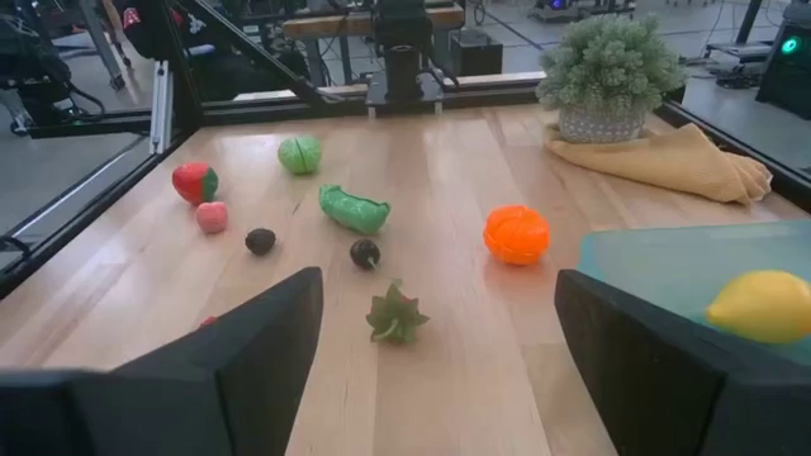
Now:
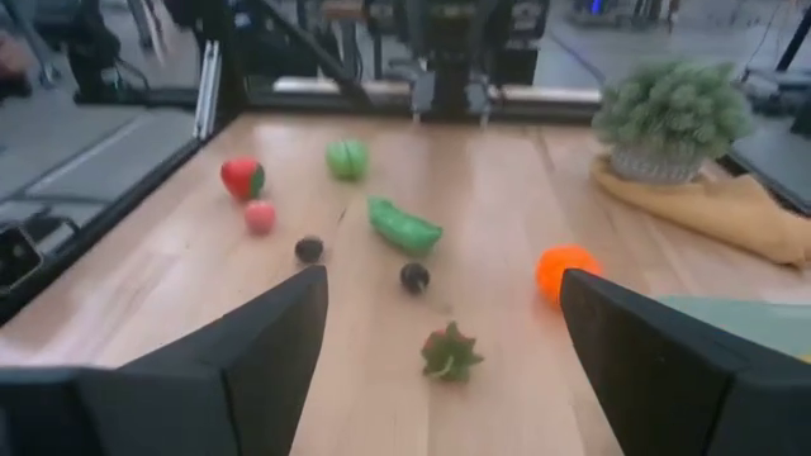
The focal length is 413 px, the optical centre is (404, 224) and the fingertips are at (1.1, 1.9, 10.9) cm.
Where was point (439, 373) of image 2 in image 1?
[382, 334]
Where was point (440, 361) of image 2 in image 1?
[385, 325]
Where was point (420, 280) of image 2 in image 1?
[370, 255]
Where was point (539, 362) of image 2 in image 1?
[488, 317]
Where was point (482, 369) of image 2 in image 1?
[429, 328]
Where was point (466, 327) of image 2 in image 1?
[416, 293]
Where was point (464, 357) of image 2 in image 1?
[409, 319]
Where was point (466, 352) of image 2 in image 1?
[410, 313]
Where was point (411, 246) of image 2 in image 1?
[360, 225]
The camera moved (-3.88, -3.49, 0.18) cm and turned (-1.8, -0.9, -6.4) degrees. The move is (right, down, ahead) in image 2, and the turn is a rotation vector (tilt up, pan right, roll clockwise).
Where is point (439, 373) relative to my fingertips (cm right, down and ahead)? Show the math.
Match in image 1: (382, 334)
Lens distortion: small
Corrected for the turn = (382, 334) rotated by (1.8, 0.9, 6.4) degrees = (377, 317)
Disparity in x = 377 - 439 = -62 px
Pixels from centre = 377 - 404 = -27 px
Depth = (focal length * move right - pixels from centre * move ahead) / disparity = (413 * (-3.88) - (-27) * 0.18) / (-62) = (-1602.44 - (-4.86)) / (-62) = -1597.58 / (-62) = 25.8 cm
Right of the camera = (x - centre x) * depth / focal length = (439 - 404) * 25.8 / 413 = 2.2 cm
Down from the camera = (y - centre y) * depth / focal length = (373 - 224) * 25.8 / 413 = 9.3 cm
From the fingertips = (right, down, depth) - fingertips = (2.2, 9.3, 25.8) - (1.1, 1.9, 10.9) = (1.1, 7.4, 14.9) cm
Is that point where the fingertips would close? no
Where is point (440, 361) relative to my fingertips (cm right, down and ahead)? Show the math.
Match in image 1: (385, 325)
Lens distortion: small
Corrected for the turn = (385, 325) rotated by (1.8, 0.9, 6.4) degrees = (381, 309)
Disparity in x = 381 - 440 = -59 px
Pixels from centre = 381 - 404 = -23 px
Depth = (focal length * move right - pixels from centre * move ahead) / disparity = (413 * (-3.88) - (-23) * 0.18) / (-59) = (-1602.44 - (-4.14)) / (-59) = -1598.3 / (-59) = 27.1 cm
Right of the camera = (x - centre x) * depth / focal length = (440 - 404) * 27.1 / 413 = 2.4 cm
Down from the camera = (y - centre y) * depth / focal length = (361 - 224) * 27.1 / 413 = 9.0 cm
From the fingertips = (right, down, depth) - fingertips = (2.4, 9.0, 27.1) - (1.1, 1.9, 10.9) = (1.3, 7.1, 16.2) cm
Is that point where the fingertips would close? no
